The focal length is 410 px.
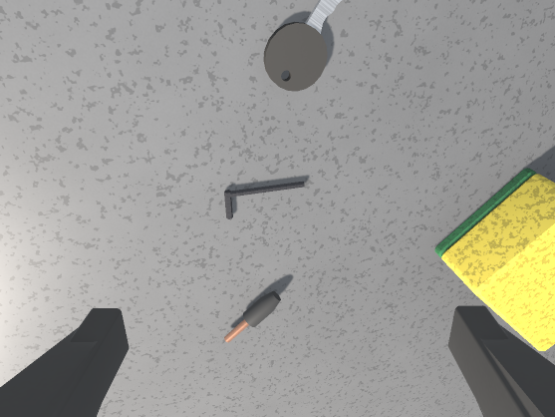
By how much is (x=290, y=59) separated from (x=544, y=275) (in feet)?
0.559

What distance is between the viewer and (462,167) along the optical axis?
8.15 inches

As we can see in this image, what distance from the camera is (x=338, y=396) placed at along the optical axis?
0.950 feet

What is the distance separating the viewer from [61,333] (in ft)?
0.640

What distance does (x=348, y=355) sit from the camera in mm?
267

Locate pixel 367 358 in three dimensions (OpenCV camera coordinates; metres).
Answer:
(0.061, 0.102, 0.274)

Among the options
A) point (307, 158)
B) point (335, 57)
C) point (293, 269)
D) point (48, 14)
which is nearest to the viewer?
point (48, 14)

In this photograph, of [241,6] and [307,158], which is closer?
[241,6]

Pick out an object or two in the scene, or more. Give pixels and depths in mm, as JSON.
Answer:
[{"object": "sponge", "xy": [531, 257], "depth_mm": 198}, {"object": "plug", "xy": [255, 313], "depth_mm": 211}, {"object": "hex key", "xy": [255, 191], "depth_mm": 179}]

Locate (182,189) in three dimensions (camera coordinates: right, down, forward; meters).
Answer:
(-0.040, -0.008, 0.172)

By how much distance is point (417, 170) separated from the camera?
20.0 centimetres

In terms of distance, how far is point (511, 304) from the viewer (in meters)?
0.216

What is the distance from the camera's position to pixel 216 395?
252 mm

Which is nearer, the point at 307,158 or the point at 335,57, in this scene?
the point at 335,57

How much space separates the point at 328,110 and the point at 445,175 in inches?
3.04

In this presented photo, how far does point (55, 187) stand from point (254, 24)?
9.6 cm

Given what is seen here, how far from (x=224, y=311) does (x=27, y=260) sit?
0.310ft

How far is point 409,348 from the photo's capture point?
0.923ft
